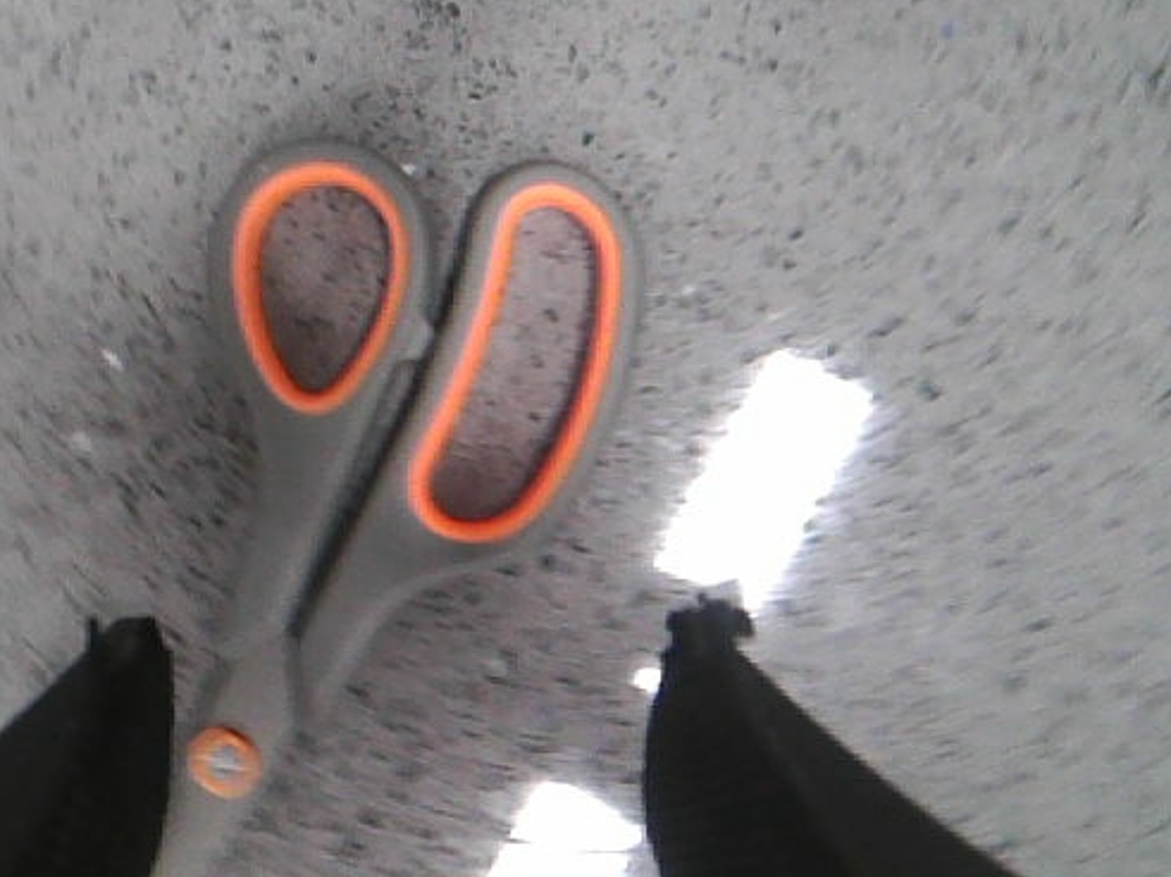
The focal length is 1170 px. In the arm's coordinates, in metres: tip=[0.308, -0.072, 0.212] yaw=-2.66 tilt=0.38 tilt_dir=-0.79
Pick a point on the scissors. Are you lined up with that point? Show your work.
Scissors: at (394, 411)
Going straight down, the gripper lands at: (460, 566)
Error right in the picture ~ -0.013 m
Error up in the picture ~ 0.027 m
Picture right, in the arm's axes = (cos(yaw), sin(yaw)) = (cos(-2.66), sin(-2.66)) = (-0.886, -0.463)
Picture up, in the arm's axes = (-sin(yaw), cos(yaw)) = (0.463, -0.886)
Move = error right * picture right + error up * picture up = -0.013 * (-0.886, -0.463) + 0.027 * (0.463, -0.886) = (0.024, -0.018) m
New position = tip + move = (0.308, -0.072) + (0.024, -0.018) = (0.332, -0.090) m
Length of the move = sqrt(0.024**2 + (-0.018)**2) = 0.030 m
Lined up (within 0.02 m)? 0.030 >= 0.02, so no
